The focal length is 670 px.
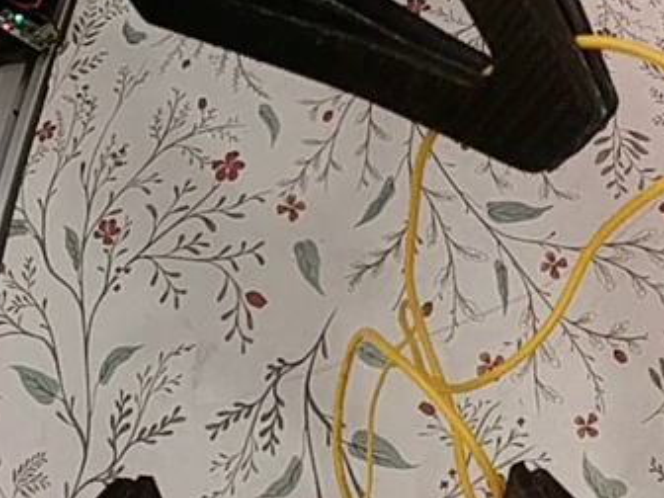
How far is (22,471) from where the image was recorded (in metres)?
0.305

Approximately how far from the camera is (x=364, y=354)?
0.320m

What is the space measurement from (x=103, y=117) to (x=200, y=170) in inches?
3.20

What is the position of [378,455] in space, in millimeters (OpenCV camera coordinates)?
(21, 95, 299)

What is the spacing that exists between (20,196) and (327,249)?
0.191 meters

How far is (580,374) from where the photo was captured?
305 millimetres

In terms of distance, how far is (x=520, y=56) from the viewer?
0.283 ft

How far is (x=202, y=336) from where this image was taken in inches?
13.04

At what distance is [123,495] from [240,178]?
290 mm

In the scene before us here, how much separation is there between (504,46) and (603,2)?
1.247 feet

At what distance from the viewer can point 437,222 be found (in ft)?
1.140

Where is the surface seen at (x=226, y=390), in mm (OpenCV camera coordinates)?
(-50, 69, 318)

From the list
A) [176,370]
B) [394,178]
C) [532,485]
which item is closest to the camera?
[532,485]

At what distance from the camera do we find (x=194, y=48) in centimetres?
41.8

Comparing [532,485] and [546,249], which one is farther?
[546,249]

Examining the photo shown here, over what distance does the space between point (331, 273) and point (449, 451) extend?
0.106 metres

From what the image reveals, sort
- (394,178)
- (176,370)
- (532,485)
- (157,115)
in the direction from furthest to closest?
(157,115) → (394,178) → (176,370) → (532,485)

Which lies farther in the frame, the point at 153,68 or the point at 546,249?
the point at 153,68

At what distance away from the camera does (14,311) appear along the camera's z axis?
1.131 feet

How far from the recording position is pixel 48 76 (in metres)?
0.422

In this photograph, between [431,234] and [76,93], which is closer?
[431,234]

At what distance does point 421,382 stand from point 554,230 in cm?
10.8

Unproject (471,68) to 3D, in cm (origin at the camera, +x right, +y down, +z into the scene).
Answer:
(2.1, -2.7, 9.7)
